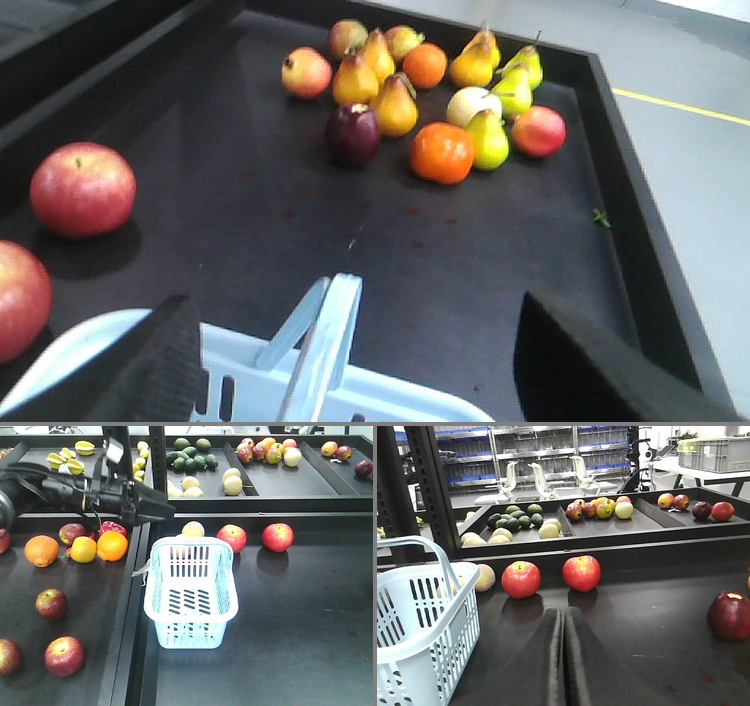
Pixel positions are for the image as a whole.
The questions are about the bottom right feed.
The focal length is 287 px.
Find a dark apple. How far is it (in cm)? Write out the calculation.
Pixel: (729, 615)
Endpoints: (728, 591), (728, 639)
Size in the image = 639 − 591 = 48 px
Physical size ≈ 8.4 cm
Distance from the camera = focal length × physical size ÷ size in the image = 287 × 8.4 ÷ 48 = 50.2 cm
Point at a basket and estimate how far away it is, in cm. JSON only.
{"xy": [417, 625], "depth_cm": 60.6}
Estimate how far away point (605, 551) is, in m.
0.816
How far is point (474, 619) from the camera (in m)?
0.549
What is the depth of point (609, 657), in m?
0.080
